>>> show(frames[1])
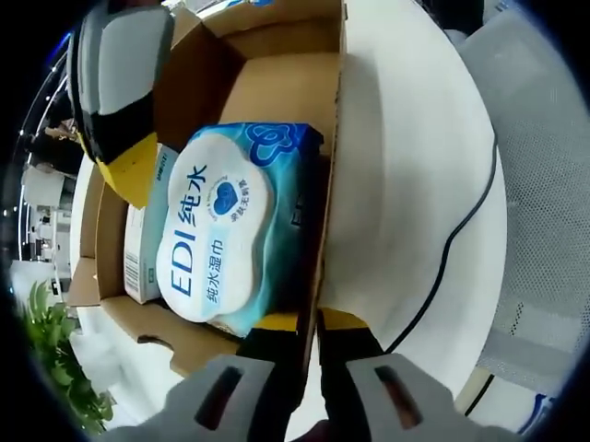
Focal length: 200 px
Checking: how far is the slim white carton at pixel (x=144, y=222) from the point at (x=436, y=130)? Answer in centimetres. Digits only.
24.0

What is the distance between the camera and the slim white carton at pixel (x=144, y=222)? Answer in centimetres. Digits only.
9.6

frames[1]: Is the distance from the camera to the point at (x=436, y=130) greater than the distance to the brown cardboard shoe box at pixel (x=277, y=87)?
no

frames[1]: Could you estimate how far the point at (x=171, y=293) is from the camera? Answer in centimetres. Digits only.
9.1

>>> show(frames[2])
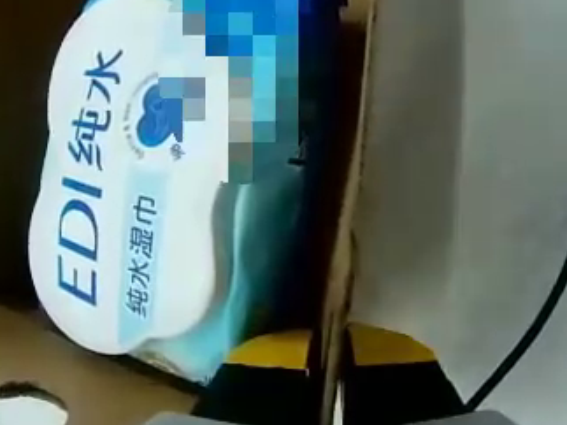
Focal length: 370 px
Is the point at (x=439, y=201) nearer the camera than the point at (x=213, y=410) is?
no

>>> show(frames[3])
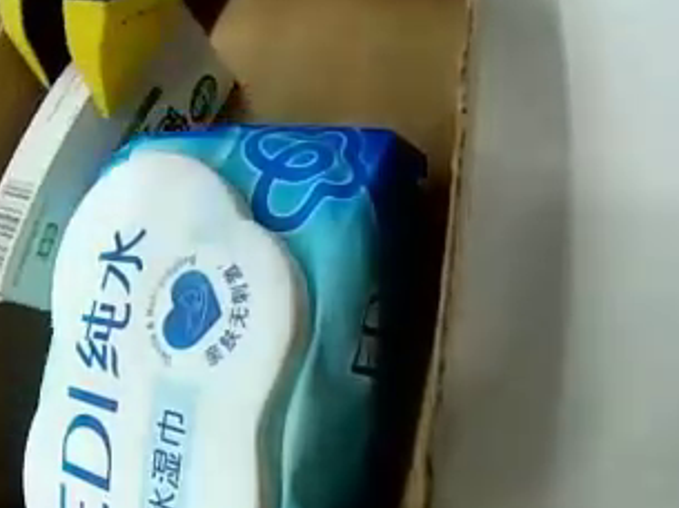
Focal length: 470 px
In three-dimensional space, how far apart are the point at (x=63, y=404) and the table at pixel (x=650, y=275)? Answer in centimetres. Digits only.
17.0

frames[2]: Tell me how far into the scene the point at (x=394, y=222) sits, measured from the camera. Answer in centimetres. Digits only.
13.3

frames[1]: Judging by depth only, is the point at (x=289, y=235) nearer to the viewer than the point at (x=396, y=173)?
yes

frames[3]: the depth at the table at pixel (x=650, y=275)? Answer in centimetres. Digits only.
12.6

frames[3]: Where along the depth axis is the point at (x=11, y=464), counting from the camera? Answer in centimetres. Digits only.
12.3

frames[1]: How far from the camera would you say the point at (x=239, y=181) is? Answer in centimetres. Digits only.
8.7

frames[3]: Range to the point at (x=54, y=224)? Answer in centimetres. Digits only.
12.3

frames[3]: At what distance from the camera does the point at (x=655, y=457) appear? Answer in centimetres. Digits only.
10.7

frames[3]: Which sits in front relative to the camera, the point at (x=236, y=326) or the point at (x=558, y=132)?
point at (x=236, y=326)

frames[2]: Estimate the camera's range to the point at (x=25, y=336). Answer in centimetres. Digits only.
10.8

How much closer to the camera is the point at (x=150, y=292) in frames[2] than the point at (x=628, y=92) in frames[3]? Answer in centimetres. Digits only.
5.7

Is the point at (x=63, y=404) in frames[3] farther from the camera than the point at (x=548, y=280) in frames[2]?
no

